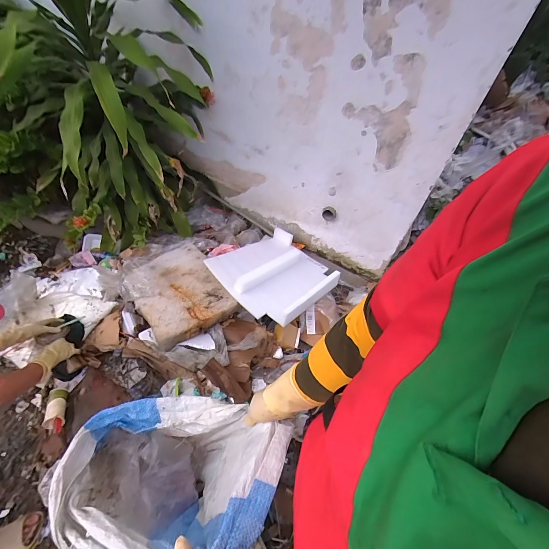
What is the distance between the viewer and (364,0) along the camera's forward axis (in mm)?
1004

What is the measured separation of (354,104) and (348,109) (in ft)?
0.089

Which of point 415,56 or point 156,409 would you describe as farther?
point 415,56

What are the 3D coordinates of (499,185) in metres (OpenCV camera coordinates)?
(0.160, -0.063, 0.211)

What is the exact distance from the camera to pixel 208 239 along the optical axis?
1811mm

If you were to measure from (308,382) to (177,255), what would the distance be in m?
1.322

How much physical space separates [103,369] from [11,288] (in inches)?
21.73

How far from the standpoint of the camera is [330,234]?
5.552 ft

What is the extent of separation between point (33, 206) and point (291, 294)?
1371 millimetres

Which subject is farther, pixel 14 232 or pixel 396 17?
pixel 14 232

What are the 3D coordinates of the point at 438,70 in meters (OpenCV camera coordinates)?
(0.567, -0.704, 1.026)

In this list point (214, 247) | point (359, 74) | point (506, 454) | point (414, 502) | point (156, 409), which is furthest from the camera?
point (214, 247)

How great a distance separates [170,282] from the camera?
4.770ft

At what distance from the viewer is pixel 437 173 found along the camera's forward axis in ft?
4.008

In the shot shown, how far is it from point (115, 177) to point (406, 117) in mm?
1276

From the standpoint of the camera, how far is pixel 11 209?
1412mm

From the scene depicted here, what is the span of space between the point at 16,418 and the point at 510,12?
2302 mm

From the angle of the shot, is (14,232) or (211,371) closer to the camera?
(211,371)

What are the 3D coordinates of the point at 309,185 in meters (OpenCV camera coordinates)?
(0.183, -0.465, 1.558)

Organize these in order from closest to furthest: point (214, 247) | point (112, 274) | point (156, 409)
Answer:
1. point (156, 409)
2. point (112, 274)
3. point (214, 247)

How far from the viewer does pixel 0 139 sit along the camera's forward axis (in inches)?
48.65

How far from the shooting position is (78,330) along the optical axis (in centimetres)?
135.5

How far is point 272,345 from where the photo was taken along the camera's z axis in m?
1.397
